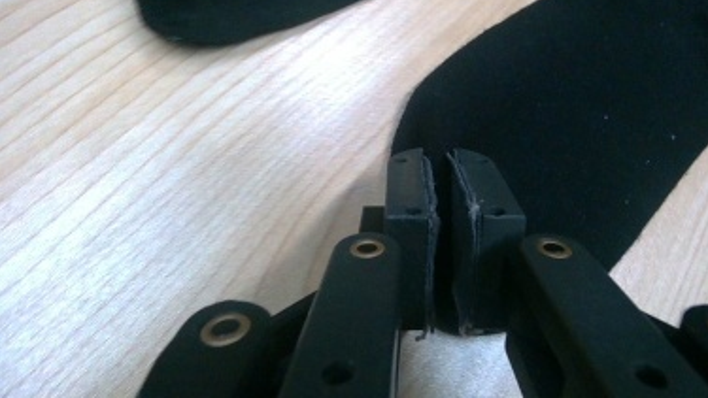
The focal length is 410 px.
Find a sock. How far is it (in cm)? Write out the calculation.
Pixel: (593, 91)
Opposite edges: (532, 6), (691, 162)
Size in pixels = √((691 - 532)² + (162 - 6)²) = 223 px
True size ≈ 7.9 cm
Distance = focal length · true size / size in pixels = 410 · 7.9 / 223 = 14.5 cm
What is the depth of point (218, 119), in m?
0.111
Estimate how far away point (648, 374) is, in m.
0.048
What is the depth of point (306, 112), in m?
0.118
